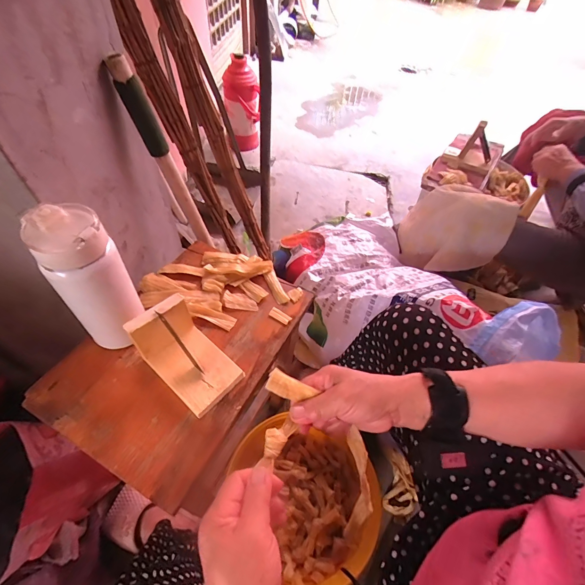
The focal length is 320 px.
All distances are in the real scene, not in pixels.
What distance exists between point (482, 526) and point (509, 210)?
2.393ft

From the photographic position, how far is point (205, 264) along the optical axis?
21.49 inches

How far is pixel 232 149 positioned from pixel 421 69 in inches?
75.59

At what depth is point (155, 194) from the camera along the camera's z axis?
56.8 centimetres

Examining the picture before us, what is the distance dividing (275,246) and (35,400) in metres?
0.728

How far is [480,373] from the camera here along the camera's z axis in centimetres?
34.0

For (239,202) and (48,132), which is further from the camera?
(239,202)

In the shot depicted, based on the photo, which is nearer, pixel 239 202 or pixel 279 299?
pixel 279 299

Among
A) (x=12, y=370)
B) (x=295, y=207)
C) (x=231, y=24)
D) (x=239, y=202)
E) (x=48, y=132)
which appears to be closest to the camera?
(x=48, y=132)

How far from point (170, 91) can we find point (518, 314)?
74.2 cm

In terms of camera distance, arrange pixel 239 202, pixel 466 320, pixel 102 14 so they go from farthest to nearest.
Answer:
pixel 239 202, pixel 466 320, pixel 102 14

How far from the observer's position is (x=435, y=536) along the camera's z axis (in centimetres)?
39.3

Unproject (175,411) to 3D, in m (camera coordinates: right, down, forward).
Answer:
(-0.142, 0.146, 0.395)

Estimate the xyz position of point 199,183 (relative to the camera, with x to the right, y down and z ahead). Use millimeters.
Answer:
(-226, -263, 784)

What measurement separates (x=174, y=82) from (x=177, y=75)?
0.016 meters

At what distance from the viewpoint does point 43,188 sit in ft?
1.071

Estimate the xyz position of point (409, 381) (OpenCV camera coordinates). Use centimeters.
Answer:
(11.8, 9.0, 32.8)

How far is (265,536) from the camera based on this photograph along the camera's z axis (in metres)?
0.249

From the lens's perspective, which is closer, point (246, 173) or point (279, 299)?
point (279, 299)

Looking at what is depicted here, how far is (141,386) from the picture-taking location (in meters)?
0.412

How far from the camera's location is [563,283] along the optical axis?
2.793 ft

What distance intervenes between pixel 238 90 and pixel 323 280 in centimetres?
100.8

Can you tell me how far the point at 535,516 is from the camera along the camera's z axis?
273 mm
